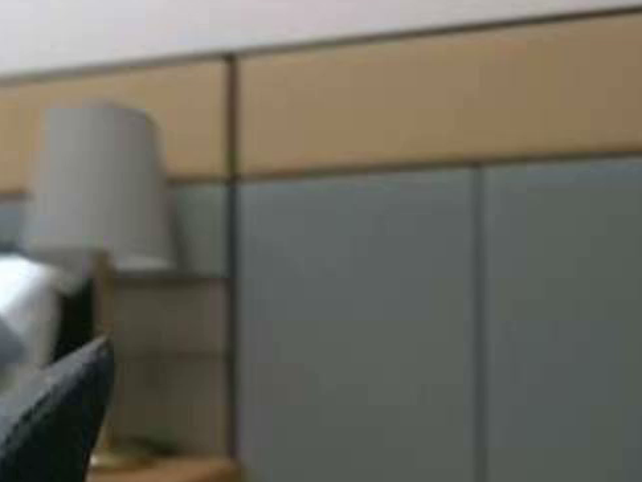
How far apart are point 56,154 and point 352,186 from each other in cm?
63.2

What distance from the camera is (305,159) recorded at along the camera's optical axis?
1512mm

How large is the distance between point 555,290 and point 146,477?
90.2 centimetres

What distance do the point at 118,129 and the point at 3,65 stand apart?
1.955ft

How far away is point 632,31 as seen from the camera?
1343 millimetres

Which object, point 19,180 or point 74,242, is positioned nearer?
point 74,242

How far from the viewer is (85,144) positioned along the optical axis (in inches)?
53.49

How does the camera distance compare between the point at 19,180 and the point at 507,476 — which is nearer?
the point at 507,476

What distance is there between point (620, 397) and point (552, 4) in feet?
2.14

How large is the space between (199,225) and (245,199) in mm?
128

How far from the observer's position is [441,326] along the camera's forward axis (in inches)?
55.40

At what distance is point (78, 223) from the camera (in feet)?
4.30

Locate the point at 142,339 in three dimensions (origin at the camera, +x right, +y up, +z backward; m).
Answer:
(-0.446, -0.187, -1.601)

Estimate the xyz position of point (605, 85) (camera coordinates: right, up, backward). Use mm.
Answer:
(590, 240, -1349)

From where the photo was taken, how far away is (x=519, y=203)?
1.37m

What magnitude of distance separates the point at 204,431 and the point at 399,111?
0.73 metres

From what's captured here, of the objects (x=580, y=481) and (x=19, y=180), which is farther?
(x=19, y=180)

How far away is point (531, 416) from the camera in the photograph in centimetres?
134.7

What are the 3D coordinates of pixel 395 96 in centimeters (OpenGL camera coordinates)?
(16.4, 23.9, -146.5)

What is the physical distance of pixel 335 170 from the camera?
1492 millimetres

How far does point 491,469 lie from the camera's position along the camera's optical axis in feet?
4.48
